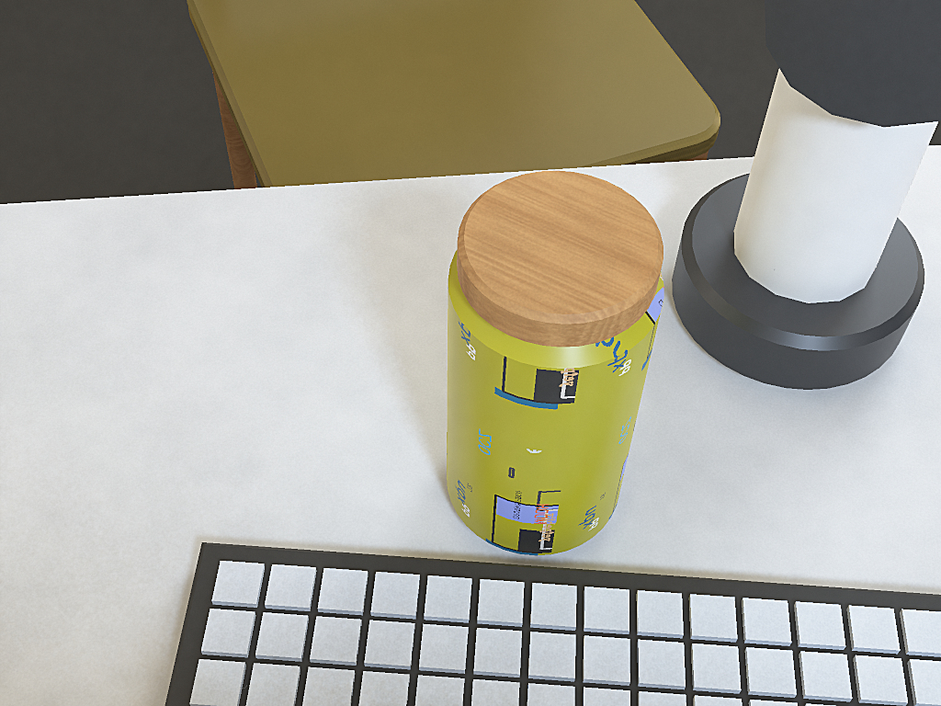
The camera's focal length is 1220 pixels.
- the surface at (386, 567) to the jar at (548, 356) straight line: 12.5 centimetres.
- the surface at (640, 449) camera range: 49.9 centimetres.
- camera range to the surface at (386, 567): 44.9 centimetres.
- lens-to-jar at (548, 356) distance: 36.7 centimetres.
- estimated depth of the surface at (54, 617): 45.0 centimetres.
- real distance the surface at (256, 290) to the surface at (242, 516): 11.5 centimetres.
